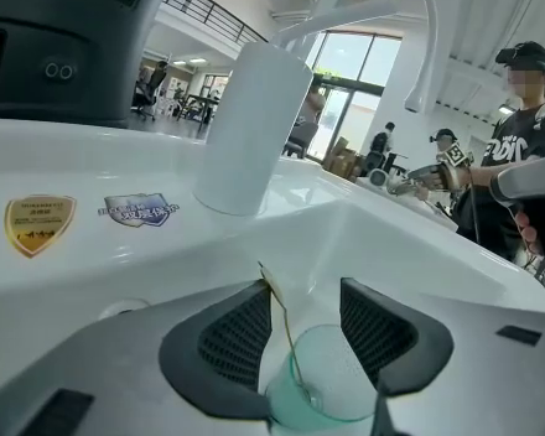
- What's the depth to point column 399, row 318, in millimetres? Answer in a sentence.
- Seen from the camera, point column 399, row 318 lies at a depth of 54 millimetres.
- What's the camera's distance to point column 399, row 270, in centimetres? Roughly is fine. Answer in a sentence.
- Along the camera's viewing axis, point column 399, row 270 is 23 centimetres out.
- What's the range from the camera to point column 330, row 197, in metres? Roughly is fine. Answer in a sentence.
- The distance between the lens and point column 330, row 197 is 0.26 metres.
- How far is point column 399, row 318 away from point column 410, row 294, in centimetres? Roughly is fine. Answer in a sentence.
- The direct distance between point column 399, row 318 and point column 410, row 294 works out to 24 centimetres.
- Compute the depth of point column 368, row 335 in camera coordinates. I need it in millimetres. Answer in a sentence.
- The distance between the lens and point column 368, row 335 is 71 millimetres.
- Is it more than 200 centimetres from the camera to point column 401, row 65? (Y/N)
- Y
